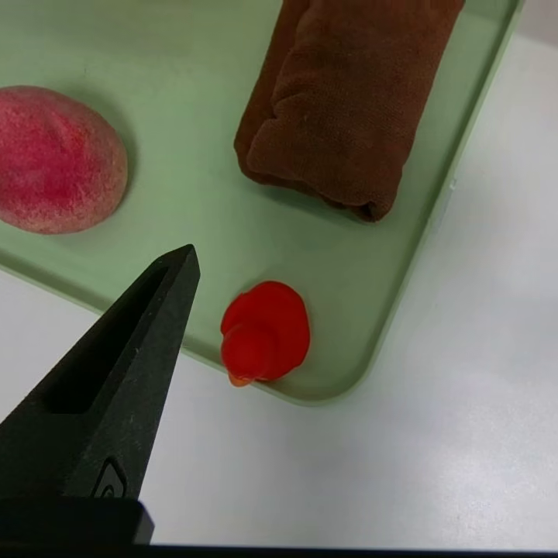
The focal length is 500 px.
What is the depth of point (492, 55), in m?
0.269
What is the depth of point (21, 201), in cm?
22.9
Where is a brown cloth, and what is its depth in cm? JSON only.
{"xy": [353, 55], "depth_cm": 21.3}
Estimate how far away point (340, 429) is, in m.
0.267
